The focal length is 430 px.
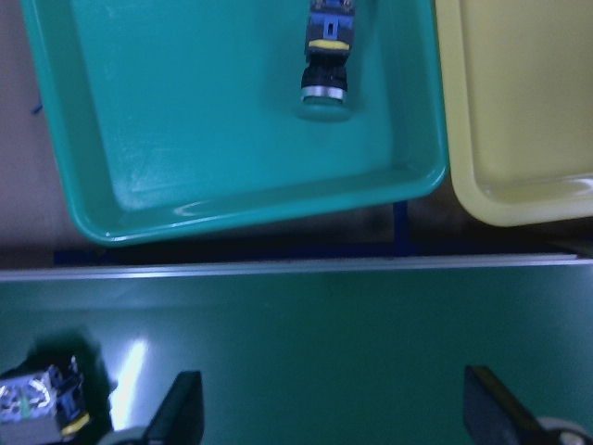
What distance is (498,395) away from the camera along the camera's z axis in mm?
122

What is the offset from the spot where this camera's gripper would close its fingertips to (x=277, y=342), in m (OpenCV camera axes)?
(-0.024, 0.010, 0.084)

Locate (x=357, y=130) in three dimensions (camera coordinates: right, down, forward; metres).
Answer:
(0.039, -0.062, 0.289)

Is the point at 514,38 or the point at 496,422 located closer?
the point at 496,422

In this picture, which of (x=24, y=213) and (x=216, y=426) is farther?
(x=24, y=213)

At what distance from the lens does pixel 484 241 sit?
11.79 inches

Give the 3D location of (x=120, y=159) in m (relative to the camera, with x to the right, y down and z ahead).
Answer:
(-0.119, -0.042, 0.289)

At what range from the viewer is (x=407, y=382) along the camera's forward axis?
24.7cm

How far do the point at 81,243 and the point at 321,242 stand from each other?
168 mm

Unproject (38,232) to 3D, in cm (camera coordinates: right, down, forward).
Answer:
(-18.2, 0.7, 30.0)

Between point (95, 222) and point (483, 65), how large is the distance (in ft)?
0.857

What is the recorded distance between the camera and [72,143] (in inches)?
10.32

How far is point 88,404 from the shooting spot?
247mm

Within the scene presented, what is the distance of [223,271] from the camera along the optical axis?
0.238m

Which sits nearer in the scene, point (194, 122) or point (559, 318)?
point (559, 318)

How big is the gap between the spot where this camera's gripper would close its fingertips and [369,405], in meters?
0.105

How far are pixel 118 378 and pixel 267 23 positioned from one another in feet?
0.776

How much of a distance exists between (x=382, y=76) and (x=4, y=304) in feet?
0.873

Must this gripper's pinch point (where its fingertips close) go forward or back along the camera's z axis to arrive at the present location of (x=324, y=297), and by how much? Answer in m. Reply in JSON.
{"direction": "forward", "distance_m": 0.080}

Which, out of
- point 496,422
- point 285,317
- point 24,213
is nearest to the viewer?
point 496,422

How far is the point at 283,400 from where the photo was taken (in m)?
0.248

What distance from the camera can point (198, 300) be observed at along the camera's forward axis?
241mm

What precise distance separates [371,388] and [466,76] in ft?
0.658

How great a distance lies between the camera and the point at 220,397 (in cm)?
24.8

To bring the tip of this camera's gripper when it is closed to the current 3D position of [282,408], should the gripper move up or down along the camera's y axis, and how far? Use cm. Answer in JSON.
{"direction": "down", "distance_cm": 4.9}

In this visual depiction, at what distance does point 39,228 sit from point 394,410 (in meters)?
0.263

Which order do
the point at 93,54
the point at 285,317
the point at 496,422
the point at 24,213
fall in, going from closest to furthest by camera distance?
the point at 496,422 < the point at 285,317 < the point at 93,54 < the point at 24,213
